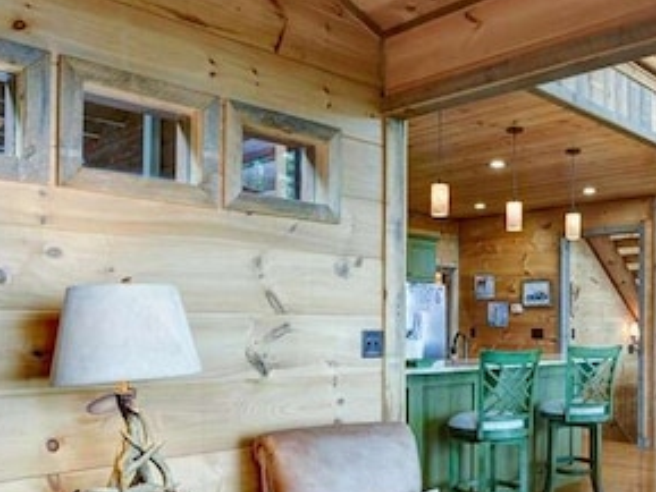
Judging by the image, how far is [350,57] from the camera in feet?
10.5

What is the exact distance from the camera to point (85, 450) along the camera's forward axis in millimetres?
2361

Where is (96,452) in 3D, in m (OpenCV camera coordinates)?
(-0.75, 0.69, 2.38)

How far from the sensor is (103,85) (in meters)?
2.52

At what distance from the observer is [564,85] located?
13.0 ft

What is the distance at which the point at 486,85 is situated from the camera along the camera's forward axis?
279cm

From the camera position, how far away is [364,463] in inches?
103

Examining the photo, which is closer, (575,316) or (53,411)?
(53,411)

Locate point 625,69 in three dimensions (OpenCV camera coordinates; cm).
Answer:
(199, -118, 456)

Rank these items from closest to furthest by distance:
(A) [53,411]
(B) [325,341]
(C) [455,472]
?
(A) [53,411], (B) [325,341], (C) [455,472]

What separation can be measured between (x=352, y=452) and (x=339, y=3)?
6.19 ft

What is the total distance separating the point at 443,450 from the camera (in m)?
4.31

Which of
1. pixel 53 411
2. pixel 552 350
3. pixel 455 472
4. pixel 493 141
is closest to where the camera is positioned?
pixel 53 411

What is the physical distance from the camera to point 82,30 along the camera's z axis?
2492mm

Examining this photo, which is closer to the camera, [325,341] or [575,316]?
[325,341]

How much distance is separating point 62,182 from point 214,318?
2.21 ft

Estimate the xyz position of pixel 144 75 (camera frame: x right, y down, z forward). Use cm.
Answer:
(-60, -56, 260)

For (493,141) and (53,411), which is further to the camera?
(493,141)

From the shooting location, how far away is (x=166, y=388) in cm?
254

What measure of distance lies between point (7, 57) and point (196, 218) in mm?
726

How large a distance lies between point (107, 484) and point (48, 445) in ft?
0.75

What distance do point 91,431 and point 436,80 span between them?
6.23 ft

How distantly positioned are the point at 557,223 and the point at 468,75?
17.8 ft
